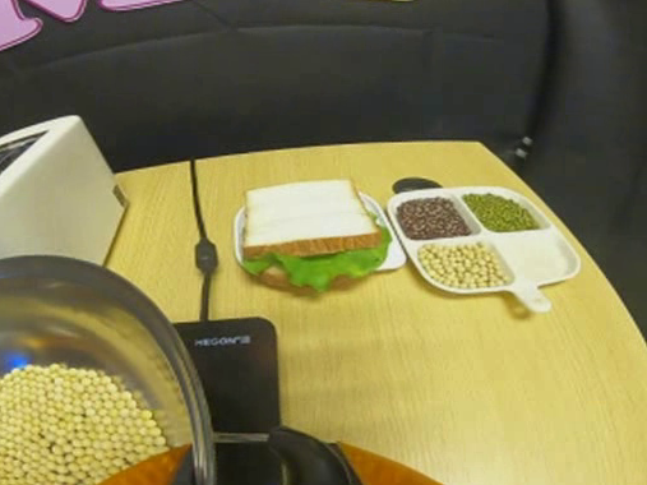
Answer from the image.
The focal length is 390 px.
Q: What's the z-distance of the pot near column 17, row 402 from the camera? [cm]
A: It's 15.2 centimeters away.
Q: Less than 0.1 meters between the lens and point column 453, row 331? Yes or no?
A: no
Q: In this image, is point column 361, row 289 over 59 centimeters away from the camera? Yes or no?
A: no
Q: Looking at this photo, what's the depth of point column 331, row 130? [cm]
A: The depth is 62.4 centimeters.
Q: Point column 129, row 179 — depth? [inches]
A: Maybe 18.2 inches.
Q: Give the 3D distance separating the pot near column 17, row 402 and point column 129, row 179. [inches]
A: It's about 14.9 inches.
